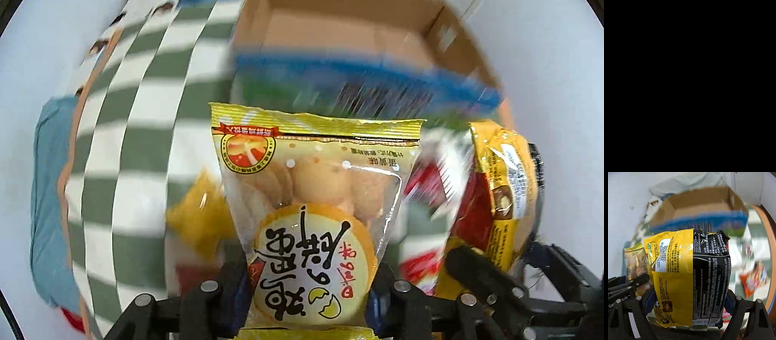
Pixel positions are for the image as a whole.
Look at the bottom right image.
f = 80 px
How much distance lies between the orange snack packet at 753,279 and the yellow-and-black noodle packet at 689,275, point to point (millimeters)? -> 242
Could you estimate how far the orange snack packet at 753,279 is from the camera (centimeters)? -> 19.1
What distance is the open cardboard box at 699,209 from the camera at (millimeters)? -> 385
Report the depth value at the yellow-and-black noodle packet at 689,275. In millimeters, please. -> 73
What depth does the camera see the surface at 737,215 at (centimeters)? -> 18.1
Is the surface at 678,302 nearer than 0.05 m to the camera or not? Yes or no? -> no
